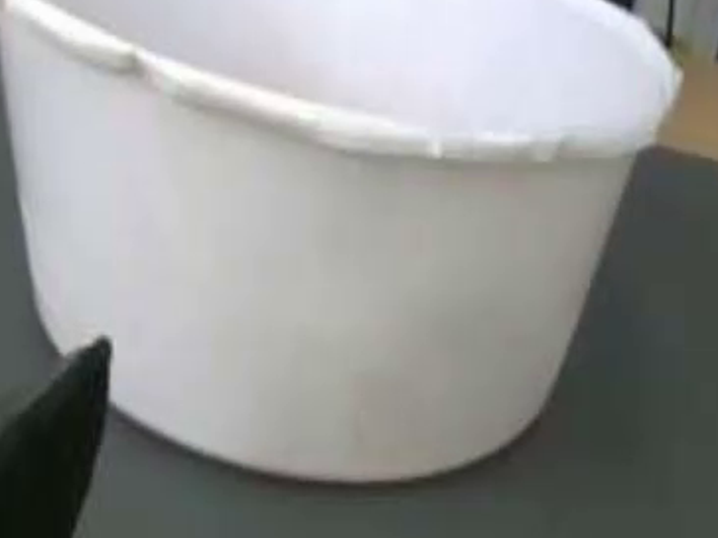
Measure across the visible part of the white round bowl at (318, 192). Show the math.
Actual size ≈ 17.9 cm
Edges: (2, 87), (592, 283)
Apparent size = √((592 − 2)² + (283 − 87)²) = 622 px
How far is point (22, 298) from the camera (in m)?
0.333
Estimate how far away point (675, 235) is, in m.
0.490
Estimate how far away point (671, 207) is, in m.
0.518
